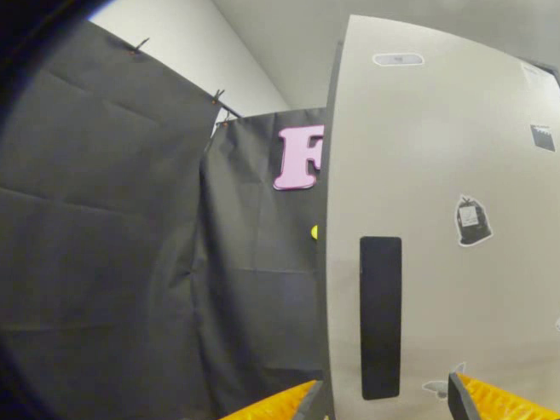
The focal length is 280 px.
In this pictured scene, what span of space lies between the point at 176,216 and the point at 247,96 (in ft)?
5.002

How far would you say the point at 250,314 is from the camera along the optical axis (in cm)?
92.0

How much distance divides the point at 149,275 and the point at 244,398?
0.621 m

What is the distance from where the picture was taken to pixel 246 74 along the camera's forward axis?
2107 millimetres

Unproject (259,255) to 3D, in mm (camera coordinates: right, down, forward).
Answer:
(-80, 184, 1000)

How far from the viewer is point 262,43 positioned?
6.700 feet

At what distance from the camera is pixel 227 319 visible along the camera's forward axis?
3.070 feet

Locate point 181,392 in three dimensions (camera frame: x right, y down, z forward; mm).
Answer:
(-458, 722, 773)

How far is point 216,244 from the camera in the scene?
1.055 metres

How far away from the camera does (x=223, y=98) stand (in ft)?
4.810

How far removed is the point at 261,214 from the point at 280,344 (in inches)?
21.79

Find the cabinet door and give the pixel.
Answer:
(462, 267)

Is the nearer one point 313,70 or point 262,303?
point 262,303

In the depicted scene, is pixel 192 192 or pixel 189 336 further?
pixel 192 192

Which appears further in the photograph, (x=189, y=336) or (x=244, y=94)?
(x=244, y=94)

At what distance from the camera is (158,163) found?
102.6cm

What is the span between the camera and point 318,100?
2.791 m

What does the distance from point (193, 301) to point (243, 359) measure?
308 mm
